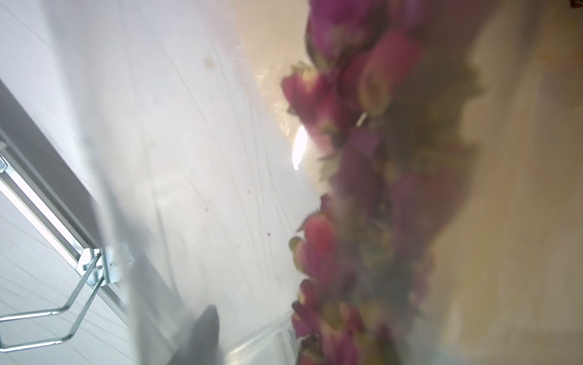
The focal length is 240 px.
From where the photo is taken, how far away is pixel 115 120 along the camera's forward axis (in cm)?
34.3

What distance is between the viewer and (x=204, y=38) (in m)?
0.355

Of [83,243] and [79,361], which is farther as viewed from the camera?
[79,361]

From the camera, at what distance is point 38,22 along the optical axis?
11.35 inches

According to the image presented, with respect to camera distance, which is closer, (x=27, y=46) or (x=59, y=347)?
(x=27, y=46)

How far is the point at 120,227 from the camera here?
1.257ft

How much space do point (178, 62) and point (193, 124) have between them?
0.282ft

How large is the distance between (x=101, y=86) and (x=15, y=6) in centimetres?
11.5

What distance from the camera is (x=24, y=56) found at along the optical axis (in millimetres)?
291

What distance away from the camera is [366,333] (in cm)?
30.1

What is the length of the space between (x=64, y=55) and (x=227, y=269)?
403 mm

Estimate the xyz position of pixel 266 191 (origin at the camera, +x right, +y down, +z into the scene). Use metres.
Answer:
(-0.050, 0.016, 0.454)

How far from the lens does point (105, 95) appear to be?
0.331m

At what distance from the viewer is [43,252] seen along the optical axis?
35.5 cm

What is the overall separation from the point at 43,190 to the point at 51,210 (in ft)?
0.089

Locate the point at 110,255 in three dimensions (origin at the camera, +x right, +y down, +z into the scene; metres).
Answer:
(-0.265, 0.100, 0.335)

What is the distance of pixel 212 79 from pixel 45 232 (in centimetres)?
30.5

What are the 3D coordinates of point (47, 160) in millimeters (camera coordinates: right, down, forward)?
(-353, -29, 325)

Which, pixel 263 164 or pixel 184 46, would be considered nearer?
pixel 184 46

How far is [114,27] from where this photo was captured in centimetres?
31.6

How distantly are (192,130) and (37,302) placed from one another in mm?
371
